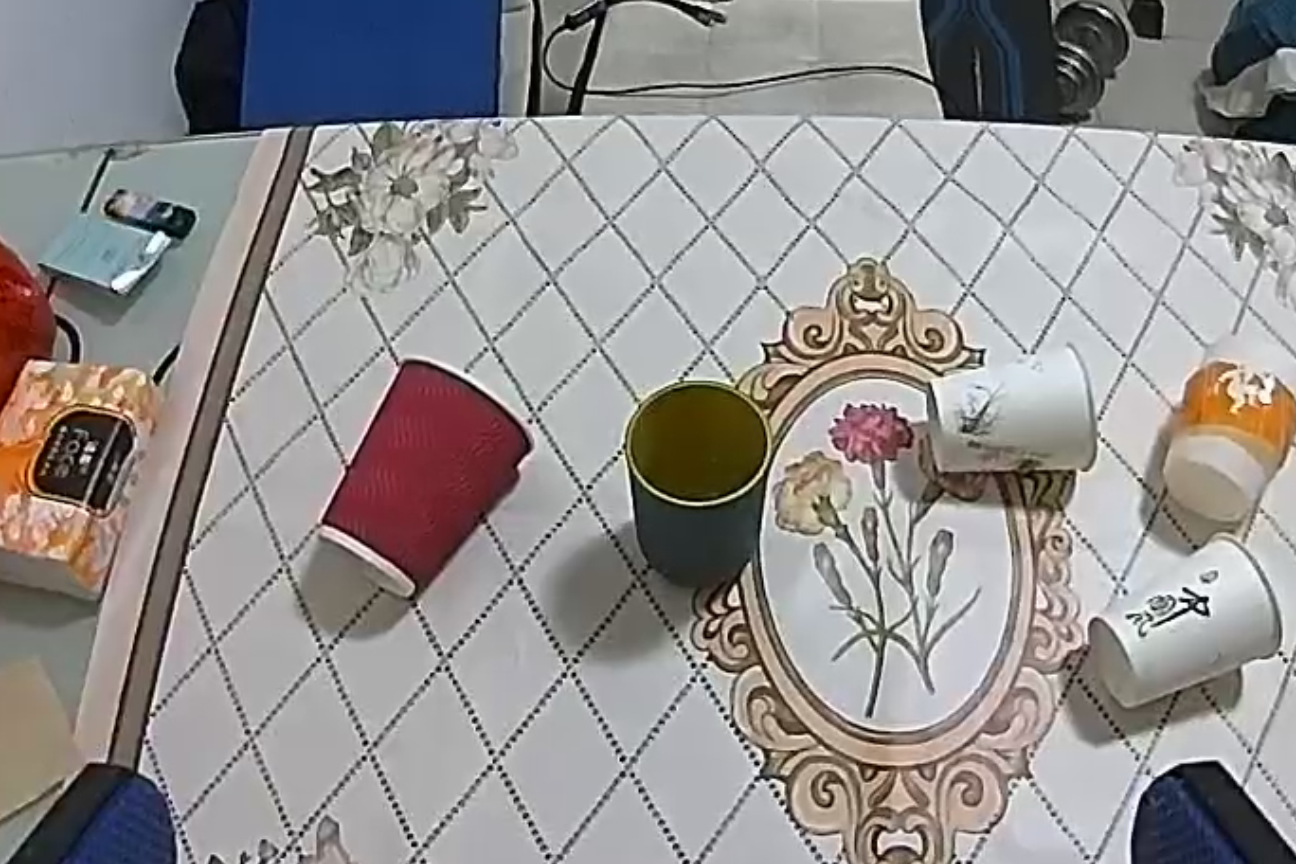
(1) To stack the dark green cup seen at (696, 480) on top of the red paper cup seen at (421, 474), which way across the picture must the dark green cup seen at (696, 480) be moved, left or right?
Options: left | right
Solution: left
(2) If this photo were placed immediately to the left of another photo, would the red paper cup seen at (421, 474) be closer to the join than to this photo's outer edge?
Options: no | yes
Solution: no
